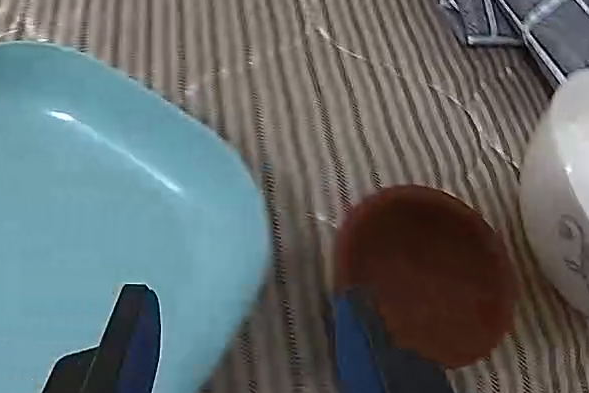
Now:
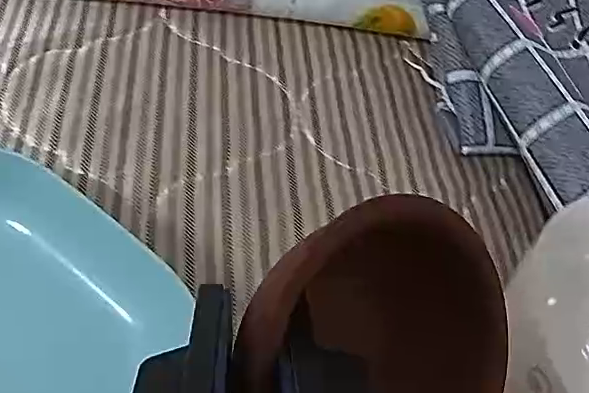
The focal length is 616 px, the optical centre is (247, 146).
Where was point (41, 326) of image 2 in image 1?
[89, 209]
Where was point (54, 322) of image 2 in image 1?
[102, 204]
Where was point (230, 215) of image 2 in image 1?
[257, 103]
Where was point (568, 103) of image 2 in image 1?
out of view
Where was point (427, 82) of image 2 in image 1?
out of view
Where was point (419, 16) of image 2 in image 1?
out of view
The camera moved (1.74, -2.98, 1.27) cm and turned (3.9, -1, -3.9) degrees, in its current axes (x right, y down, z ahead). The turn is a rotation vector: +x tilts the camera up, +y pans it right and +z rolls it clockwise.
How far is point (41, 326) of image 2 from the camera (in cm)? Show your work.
Same point in image 1: (89, 209)
Lens distortion: too large to triangulate
Depth by eye ≈ 20.1 cm
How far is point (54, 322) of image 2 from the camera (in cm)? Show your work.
Same point in image 1: (102, 204)
Lens distortion: too large to triangulate
Depth by eye ≈ 20.3 cm
